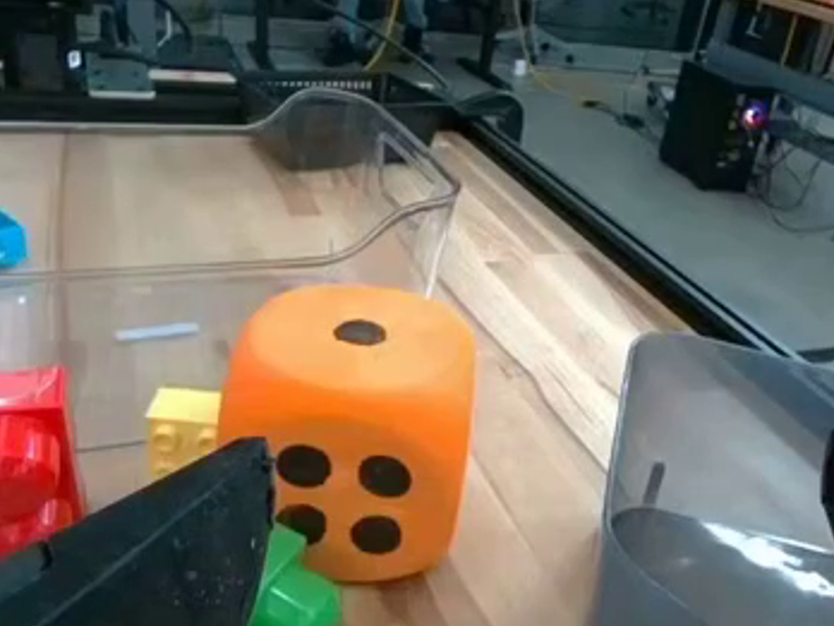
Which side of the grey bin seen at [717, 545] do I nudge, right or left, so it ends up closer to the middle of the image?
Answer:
Right.
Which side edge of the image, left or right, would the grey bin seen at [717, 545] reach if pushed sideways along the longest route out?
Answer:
Left.
